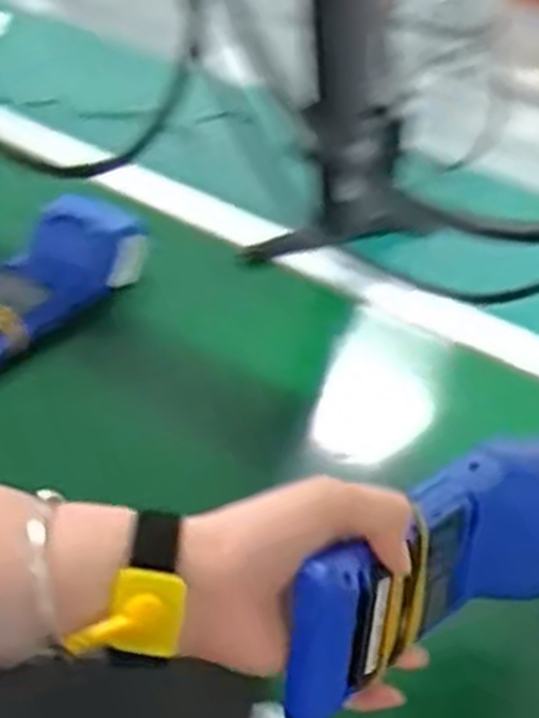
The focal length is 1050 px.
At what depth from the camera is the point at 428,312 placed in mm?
906

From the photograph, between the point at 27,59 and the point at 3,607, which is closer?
the point at 3,607

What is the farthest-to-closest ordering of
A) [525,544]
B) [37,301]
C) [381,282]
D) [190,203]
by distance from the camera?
[190,203], [381,282], [37,301], [525,544]

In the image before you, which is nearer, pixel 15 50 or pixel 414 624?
pixel 414 624

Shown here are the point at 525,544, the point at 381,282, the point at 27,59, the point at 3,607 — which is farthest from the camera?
the point at 27,59

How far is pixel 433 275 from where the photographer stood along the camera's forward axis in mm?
951

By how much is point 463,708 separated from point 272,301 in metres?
0.379

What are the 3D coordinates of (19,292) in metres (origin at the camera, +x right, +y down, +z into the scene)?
(-0.185, -0.048, 0.782)

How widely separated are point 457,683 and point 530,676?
54 mm

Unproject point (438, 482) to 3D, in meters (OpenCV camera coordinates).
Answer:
(0.079, 0.058, 0.490)

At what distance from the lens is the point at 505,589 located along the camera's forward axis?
52.9cm

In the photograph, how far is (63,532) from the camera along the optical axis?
0.391 metres

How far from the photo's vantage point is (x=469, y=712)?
0.767 meters

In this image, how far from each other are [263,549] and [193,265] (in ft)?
1.753

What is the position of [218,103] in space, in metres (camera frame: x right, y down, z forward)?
(-0.051, -0.248, 1.069)

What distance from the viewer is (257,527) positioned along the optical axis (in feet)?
1.342

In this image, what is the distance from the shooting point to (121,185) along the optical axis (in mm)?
1026

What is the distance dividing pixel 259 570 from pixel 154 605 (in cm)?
4.9

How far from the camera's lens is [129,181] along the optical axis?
1.024m

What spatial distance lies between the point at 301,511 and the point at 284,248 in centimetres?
54.5

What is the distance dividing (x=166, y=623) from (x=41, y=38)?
986mm

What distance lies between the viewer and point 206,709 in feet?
1.532

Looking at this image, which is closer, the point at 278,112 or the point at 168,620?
the point at 168,620
